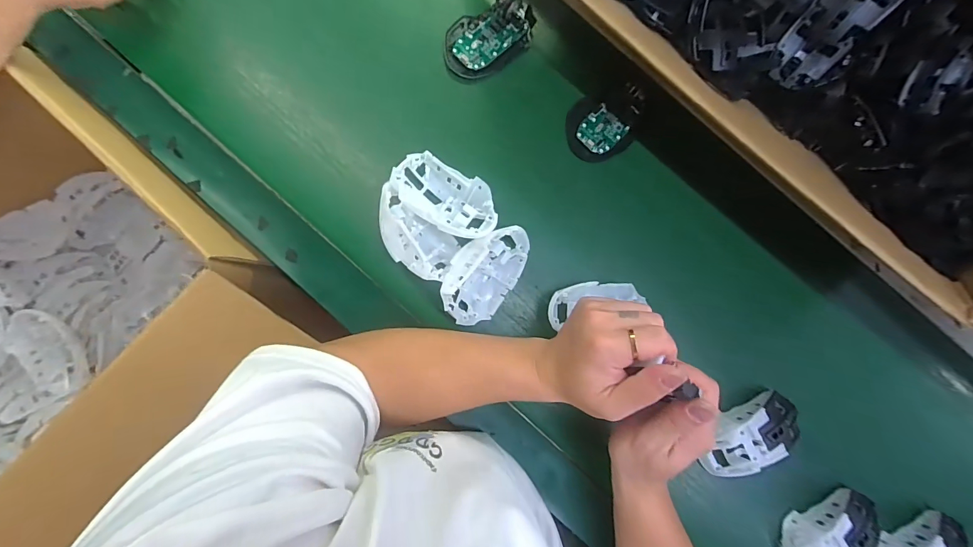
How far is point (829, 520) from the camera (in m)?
0.410
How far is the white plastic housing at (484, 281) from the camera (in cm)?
43.0
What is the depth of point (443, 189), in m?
0.422
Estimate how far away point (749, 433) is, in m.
0.417
